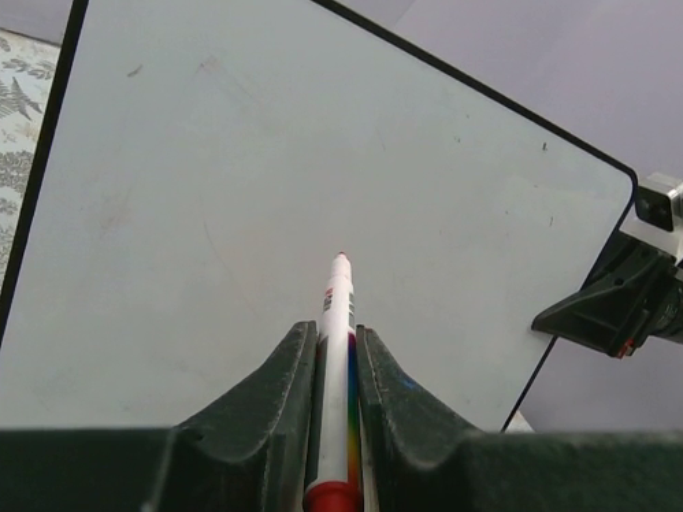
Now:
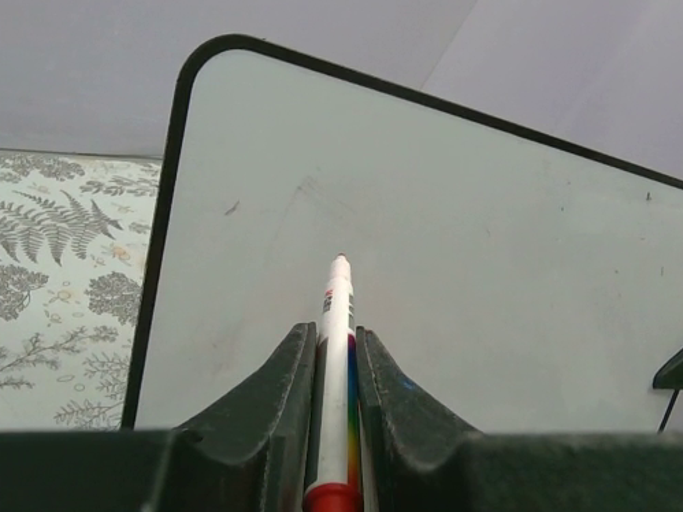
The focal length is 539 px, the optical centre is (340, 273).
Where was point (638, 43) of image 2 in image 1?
[588, 28]
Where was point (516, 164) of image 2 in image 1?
[416, 86]
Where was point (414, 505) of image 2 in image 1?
on the gripper
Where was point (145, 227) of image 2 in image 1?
hidden
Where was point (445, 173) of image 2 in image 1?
[344, 78]
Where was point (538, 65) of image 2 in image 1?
[495, 34]
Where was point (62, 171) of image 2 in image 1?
out of view
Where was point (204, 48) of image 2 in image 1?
out of view
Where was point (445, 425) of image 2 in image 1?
on the gripper
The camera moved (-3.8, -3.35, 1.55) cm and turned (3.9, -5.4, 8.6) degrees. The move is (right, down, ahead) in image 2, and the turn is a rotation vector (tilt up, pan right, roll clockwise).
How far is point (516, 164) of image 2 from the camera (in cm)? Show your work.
In image 1: (416, 86)
Lens distortion: small
With the camera's turn undone = (416, 86) rotated by (-3.9, 5.4, -8.6) degrees = (440, 111)
Disparity in x = 440 - 516 = -76 px
Pixels from centre = 440 - 340 = 100 px
Depth = (focal length * move right - pixels from centre * move ahead) / disparity = (539 * (-3.8) - 100 * 1.55) / (-76) = (-2048.2 - 155) / (-76) = -2203.2 / (-76) = 29.0 cm
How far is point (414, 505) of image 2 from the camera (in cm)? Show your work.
In image 1: it moves with the camera, so can't triangulate
Estimated depth: about 5.0 cm
